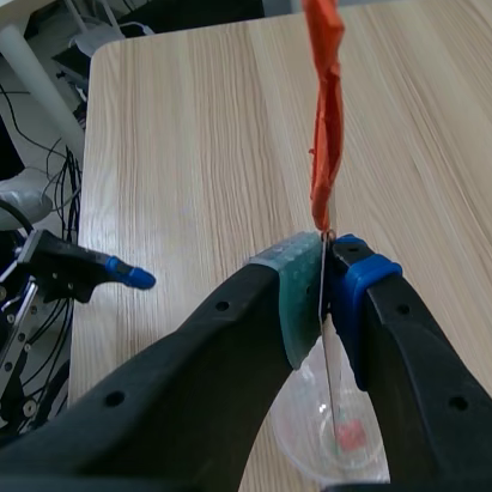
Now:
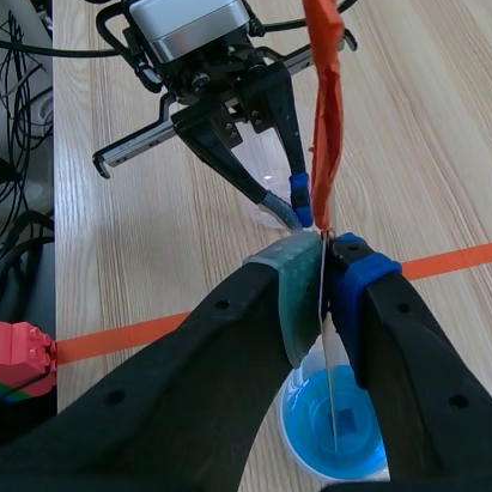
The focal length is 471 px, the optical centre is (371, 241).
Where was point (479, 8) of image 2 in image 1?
out of view
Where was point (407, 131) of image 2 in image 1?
out of view
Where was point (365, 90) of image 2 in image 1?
[446, 251]
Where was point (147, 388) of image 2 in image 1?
on the gripper
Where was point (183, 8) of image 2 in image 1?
out of view
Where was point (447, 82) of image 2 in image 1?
out of view
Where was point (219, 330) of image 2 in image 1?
on the gripper
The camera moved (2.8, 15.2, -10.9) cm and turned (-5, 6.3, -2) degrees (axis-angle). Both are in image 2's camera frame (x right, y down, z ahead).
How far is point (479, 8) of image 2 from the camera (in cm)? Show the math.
Same point in image 1: out of view, so can't triangulate
Depth ≈ 65.7 cm
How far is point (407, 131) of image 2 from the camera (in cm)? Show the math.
Same point in image 1: out of view, so can't triangulate
Depth ≈ 53.4 cm
